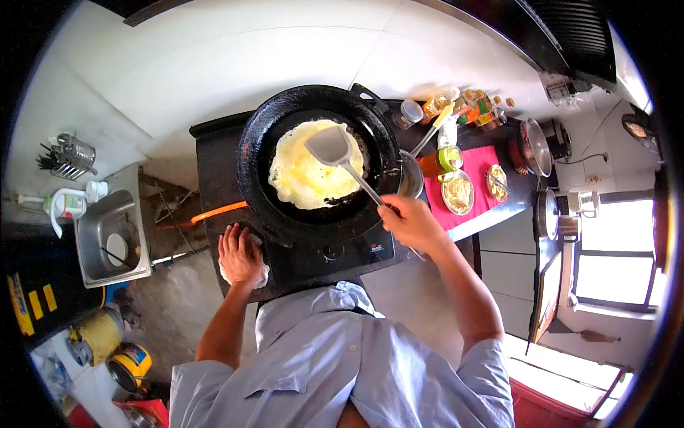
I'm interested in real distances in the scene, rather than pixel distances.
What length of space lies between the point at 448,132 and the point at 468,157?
0.652 ft

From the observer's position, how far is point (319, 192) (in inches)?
18.90

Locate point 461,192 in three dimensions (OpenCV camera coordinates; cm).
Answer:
(46.8, -9.8, 71.9)

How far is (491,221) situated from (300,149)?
2.820 feet

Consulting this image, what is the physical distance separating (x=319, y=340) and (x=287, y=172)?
345mm

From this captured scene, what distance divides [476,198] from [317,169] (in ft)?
2.330

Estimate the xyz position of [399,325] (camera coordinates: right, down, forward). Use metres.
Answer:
(0.114, 0.193, 0.351)

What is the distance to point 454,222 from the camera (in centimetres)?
75.0

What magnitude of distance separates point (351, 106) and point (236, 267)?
0.502 metres

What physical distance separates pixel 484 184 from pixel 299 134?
2.641 ft

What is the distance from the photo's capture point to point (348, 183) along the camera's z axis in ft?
1.652

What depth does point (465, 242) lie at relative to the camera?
64.26 inches

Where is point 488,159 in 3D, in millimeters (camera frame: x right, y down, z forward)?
(707, -274, 811)

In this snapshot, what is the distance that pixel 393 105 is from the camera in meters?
0.696

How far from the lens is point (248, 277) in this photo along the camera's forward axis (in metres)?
0.515

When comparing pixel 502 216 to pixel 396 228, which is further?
pixel 502 216

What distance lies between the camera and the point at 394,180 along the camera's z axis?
1.647 feet

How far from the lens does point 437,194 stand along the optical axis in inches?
29.04

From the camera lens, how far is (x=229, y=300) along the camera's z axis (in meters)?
0.438
